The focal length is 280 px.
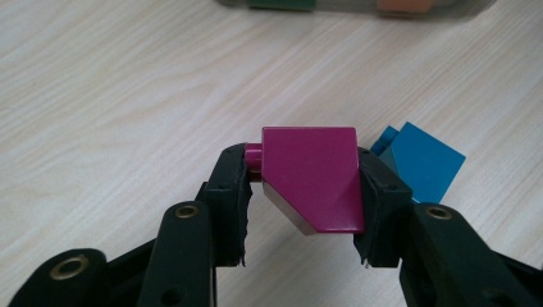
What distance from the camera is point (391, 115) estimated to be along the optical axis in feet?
0.537

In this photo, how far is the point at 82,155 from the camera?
0.160 meters

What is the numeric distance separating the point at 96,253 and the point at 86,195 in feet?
0.366

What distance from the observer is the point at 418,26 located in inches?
7.38

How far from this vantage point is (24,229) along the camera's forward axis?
5.75 inches

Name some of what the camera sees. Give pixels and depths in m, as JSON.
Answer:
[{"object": "magenta brick", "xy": [314, 178], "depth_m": 0.088}]

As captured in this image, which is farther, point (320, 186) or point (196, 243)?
point (320, 186)

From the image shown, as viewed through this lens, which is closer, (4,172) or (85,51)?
(4,172)

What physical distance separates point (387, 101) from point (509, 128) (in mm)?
70

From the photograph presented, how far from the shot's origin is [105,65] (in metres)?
0.183

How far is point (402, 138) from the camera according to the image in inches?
4.91

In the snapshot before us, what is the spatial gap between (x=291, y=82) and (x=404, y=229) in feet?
0.395

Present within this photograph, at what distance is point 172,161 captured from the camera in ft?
0.515

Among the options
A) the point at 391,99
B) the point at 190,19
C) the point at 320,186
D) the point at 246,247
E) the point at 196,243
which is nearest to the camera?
the point at 196,243

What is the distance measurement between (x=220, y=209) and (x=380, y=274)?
9.8 centimetres

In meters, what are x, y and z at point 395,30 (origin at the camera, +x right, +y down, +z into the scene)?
(0.084, -0.084, 0.187)

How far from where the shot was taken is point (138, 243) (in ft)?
0.465

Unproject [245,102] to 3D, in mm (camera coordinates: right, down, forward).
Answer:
(-16, -31, 170)
